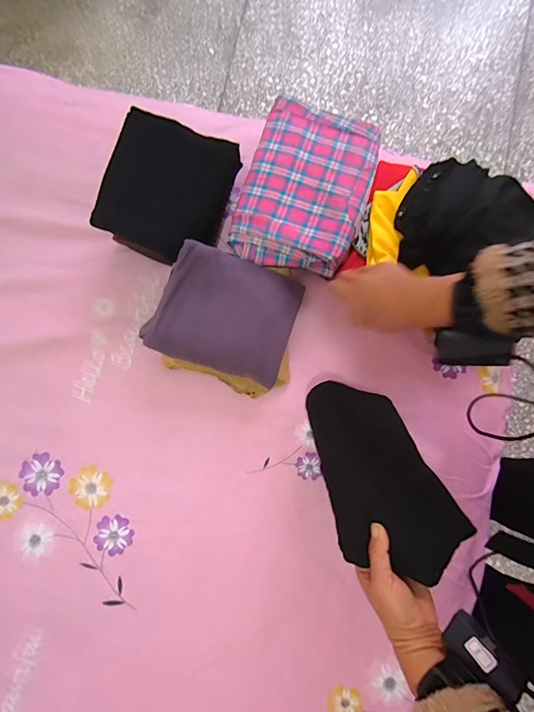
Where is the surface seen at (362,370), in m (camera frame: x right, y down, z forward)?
(0.162, 0.024, 0.650)

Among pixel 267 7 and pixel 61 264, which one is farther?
pixel 267 7

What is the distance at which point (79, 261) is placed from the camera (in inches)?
26.14

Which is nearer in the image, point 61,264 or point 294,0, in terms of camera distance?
point 61,264

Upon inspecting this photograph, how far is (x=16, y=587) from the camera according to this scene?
604 mm

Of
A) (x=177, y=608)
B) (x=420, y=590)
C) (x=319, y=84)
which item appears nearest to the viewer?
(x=420, y=590)

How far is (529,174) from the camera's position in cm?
122.6

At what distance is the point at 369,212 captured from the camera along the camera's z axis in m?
0.618

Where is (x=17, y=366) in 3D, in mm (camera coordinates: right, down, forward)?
(-423, 17, 646)

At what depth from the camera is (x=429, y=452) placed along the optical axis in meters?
0.621

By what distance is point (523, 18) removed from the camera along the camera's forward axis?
1267 mm

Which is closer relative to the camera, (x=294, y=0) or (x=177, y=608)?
(x=177, y=608)

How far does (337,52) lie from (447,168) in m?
0.969

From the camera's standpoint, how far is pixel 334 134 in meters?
0.607

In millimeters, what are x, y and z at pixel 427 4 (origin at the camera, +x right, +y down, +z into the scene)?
(535, -1172, 1273)

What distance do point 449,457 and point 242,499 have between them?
344mm

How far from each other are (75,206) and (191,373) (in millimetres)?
361

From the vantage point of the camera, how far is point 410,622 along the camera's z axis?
389 mm

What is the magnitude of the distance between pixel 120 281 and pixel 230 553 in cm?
48.8

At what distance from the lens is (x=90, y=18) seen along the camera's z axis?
127.4cm

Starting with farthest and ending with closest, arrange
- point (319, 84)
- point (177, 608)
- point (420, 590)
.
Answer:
point (319, 84) > point (177, 608) > point (420, 590)

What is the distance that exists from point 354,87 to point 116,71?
2.592 feet

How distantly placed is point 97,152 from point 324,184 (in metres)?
0.410
